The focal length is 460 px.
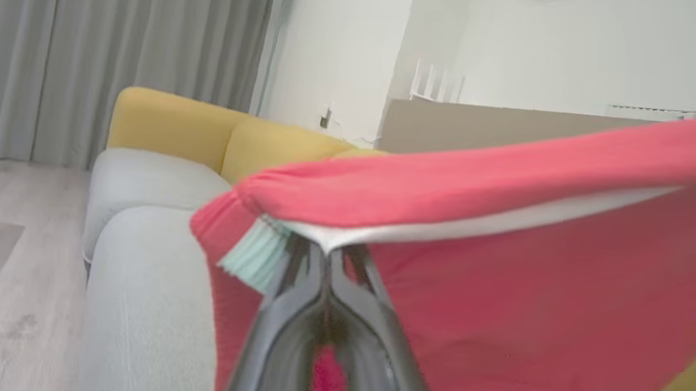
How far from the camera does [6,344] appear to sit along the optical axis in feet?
3.452

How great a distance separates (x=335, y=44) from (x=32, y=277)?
169.7cm

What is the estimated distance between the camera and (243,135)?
2371mm

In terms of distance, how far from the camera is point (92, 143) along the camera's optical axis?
10.087 ft

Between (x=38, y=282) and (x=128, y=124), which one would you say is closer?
(x=38, y=282)

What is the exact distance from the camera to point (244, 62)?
3.483 meters

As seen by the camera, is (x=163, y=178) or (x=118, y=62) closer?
(x=163, y=178)

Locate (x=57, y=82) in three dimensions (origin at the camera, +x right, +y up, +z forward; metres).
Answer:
(-1.908, 0.746, 2.895)

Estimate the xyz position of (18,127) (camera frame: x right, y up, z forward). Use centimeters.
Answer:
(-211.9, 43.7, 281.0)

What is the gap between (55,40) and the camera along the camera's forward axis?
2.835 metres

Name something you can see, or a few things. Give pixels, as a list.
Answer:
- red garment [520,318]

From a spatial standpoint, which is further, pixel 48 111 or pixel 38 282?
pixel 48 111

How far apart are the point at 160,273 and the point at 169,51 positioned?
2781 millimetres

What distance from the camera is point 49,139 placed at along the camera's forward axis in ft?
9.642

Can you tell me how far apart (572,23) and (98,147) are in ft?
9.606

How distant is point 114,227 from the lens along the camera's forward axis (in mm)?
1161

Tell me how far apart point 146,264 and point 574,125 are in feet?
3.329

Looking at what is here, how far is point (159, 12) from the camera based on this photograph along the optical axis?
3.109 metres
